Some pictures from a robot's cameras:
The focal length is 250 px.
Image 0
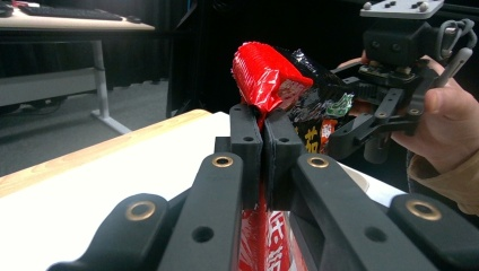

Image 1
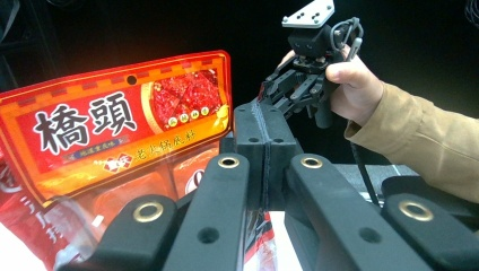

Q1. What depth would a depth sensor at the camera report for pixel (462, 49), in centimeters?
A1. 90.4 cm

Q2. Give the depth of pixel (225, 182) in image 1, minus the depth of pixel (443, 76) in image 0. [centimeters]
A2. -14.3 cm

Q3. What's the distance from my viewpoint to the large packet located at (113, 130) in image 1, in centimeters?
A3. 19.8 cm

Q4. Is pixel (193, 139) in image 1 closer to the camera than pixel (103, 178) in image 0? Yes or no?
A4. yes

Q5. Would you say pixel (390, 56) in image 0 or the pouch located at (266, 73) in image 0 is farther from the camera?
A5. pixel (390, 56) in image 0

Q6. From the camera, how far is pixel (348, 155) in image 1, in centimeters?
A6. 113.9 cm

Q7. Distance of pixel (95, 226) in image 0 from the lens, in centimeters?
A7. 32.1 cm

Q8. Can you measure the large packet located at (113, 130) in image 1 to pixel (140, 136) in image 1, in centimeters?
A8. 2.2 cm

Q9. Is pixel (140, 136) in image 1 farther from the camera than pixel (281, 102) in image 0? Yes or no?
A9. yes

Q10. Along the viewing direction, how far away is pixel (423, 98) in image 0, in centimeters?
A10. 19.3 cm

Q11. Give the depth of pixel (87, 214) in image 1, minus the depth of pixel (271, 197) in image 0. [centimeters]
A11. 10.9 cm

